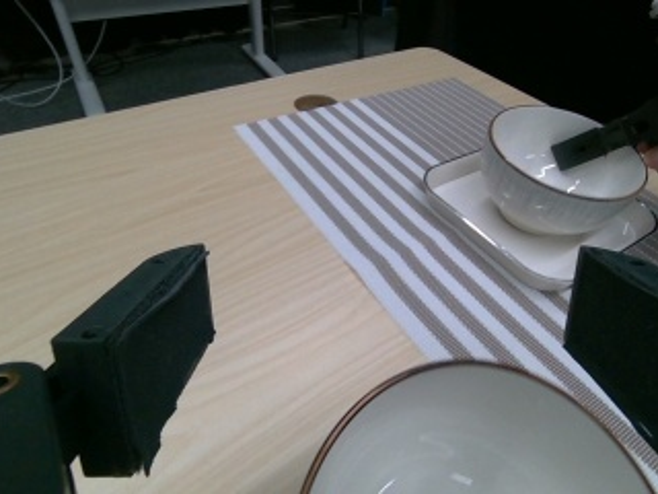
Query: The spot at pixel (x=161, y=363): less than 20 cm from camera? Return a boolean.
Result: true
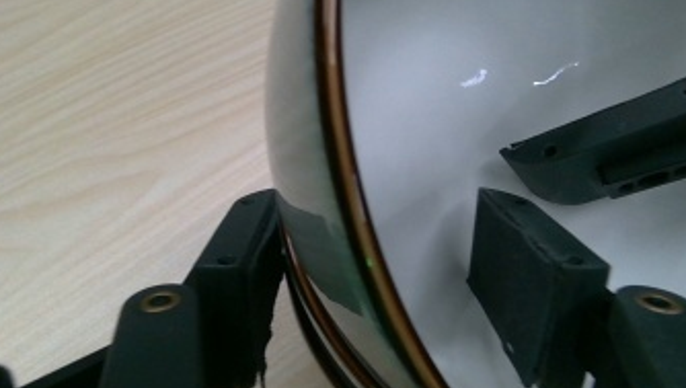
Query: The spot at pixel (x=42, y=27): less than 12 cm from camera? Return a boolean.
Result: false
